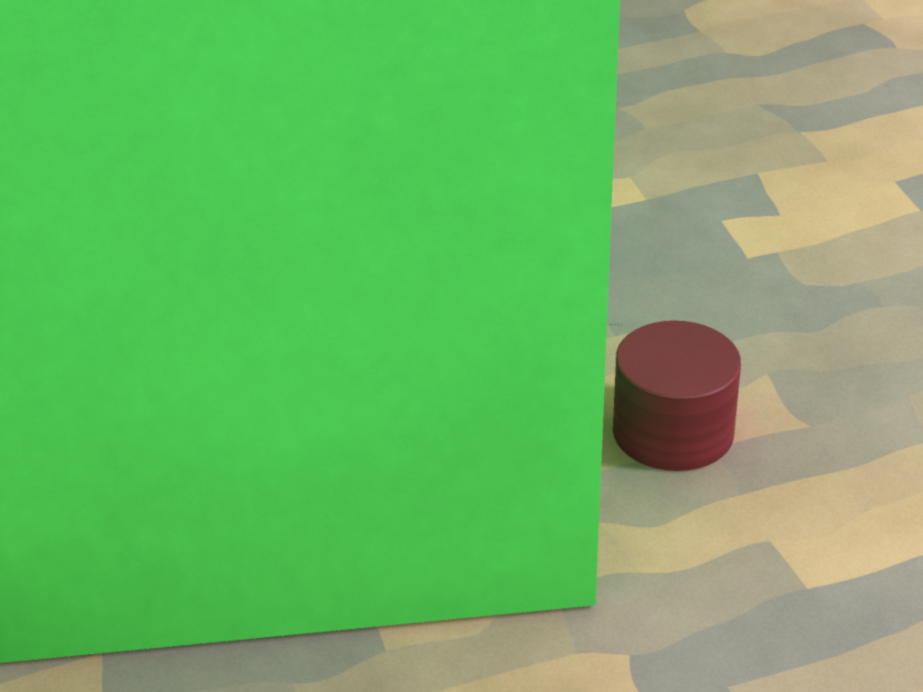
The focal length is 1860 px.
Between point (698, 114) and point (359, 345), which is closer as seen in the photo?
point (359, 345)

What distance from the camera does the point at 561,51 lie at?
35.7cm

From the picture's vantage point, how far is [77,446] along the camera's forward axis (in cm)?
40.4

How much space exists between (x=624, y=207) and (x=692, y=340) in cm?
10.5

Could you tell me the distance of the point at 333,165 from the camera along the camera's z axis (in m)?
0.37

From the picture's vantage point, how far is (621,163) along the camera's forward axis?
61.1 centimetres

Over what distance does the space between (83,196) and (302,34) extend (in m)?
0.06

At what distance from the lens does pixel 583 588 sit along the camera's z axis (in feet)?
1.47

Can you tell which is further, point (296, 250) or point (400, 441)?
point (400, 441)

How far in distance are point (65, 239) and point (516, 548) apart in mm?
133

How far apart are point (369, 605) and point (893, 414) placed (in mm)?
161

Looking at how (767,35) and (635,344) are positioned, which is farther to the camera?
(767,35)

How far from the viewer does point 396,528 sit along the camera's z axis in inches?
16.91

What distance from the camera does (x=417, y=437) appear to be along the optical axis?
0.41 metres

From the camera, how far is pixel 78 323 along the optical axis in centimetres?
38.3

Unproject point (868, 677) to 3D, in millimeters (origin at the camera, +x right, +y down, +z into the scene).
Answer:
(95, 78, 435)

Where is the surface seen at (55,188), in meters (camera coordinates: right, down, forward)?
(-0.079, -0.031, 0.363)
